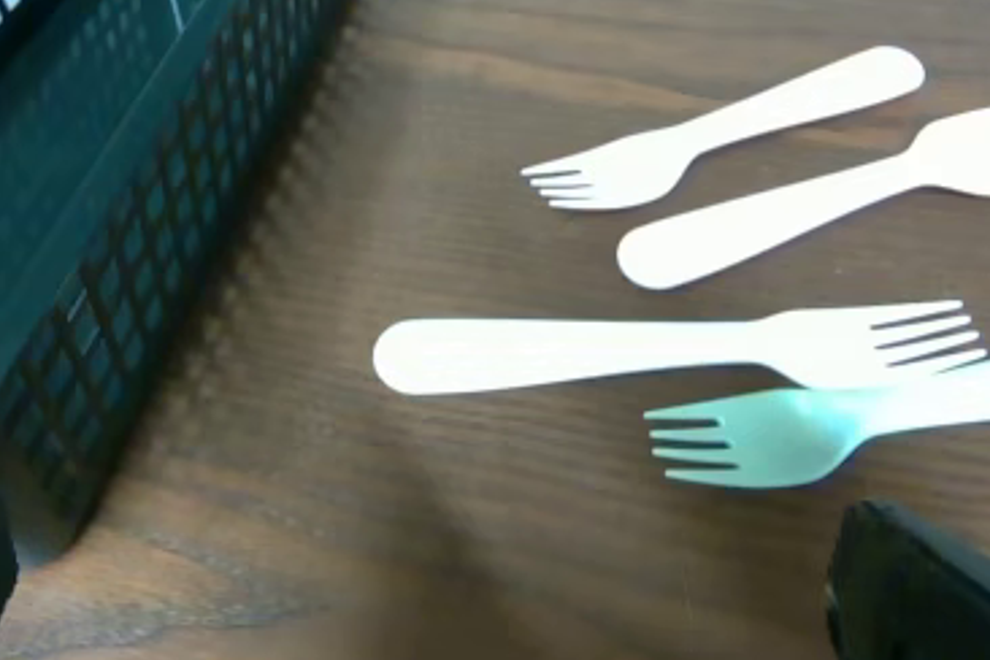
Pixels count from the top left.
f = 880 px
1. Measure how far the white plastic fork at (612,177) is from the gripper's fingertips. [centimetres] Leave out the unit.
20.8
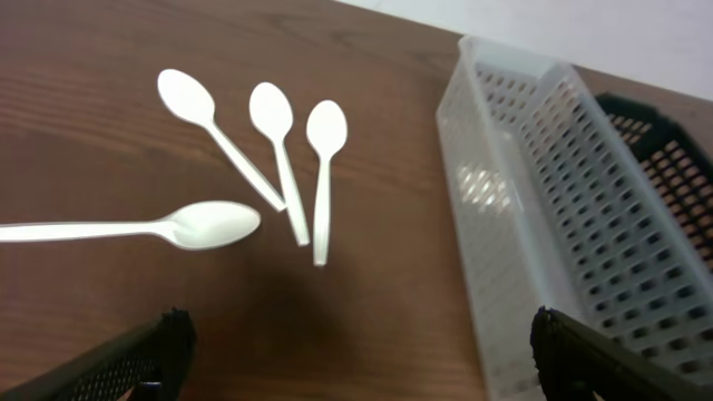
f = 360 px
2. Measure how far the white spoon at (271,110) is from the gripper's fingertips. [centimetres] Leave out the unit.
27.4
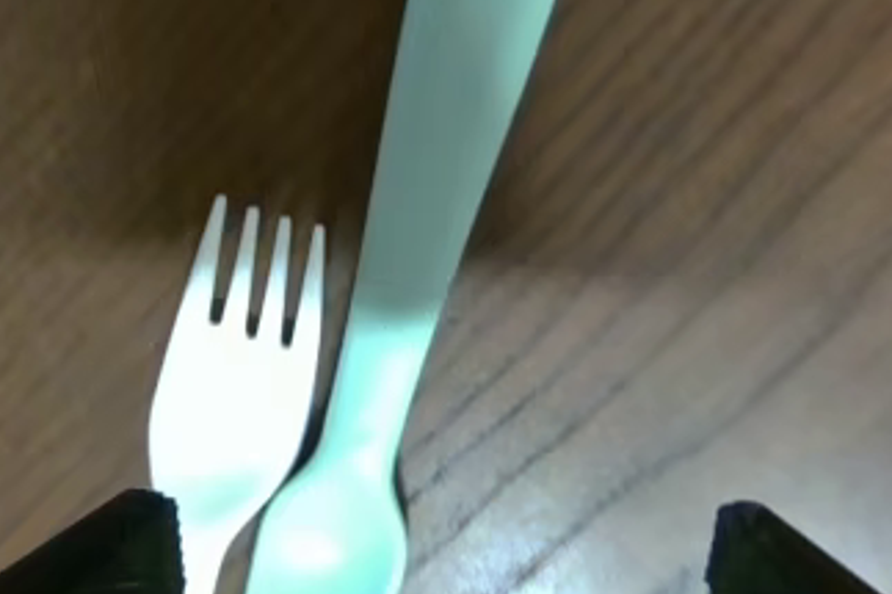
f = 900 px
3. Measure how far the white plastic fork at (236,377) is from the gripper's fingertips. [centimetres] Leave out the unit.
6.8
